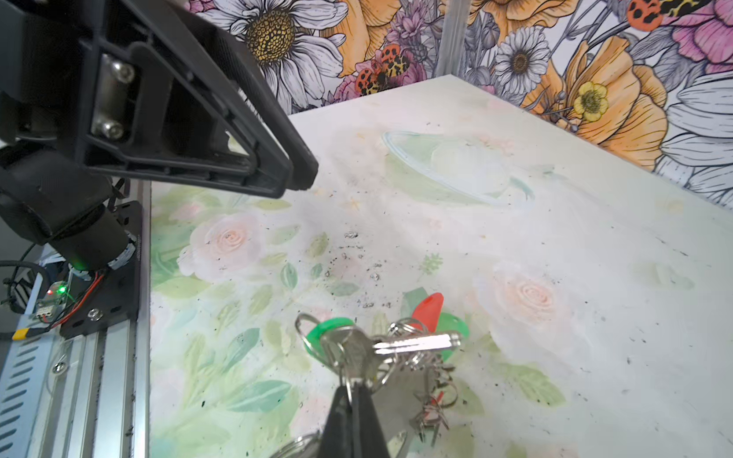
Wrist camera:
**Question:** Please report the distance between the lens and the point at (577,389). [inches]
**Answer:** 10.5 in

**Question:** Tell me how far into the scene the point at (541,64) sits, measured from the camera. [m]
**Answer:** 0.615 m

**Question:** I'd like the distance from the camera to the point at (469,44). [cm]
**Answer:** 75.1 cm

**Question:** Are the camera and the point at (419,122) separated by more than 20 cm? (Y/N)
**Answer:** Y

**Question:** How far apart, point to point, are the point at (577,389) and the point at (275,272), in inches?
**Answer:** 12.3 in

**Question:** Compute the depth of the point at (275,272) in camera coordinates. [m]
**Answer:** 0.348 m

